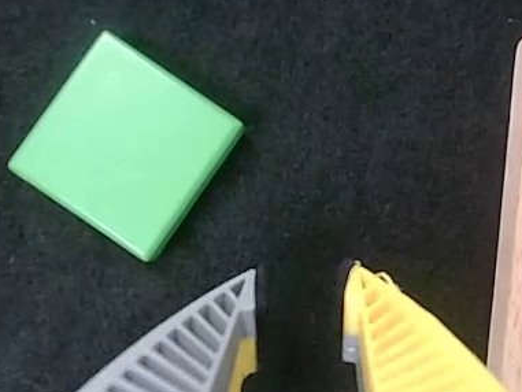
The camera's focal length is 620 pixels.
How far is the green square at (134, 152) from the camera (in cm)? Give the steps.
True size ≈ 3.5 cm
Edge pixels: (55, 97), (197, 195)
Size in the image = sqrt((197 - 55)^2 + (195 - 97)^2) = 173 px
Distance from the camera = focal length * true size / size in the image = 620 * 3.5 / 173 = 12.5 cm
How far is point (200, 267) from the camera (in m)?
0.14
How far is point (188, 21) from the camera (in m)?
0.14
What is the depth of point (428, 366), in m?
0.10
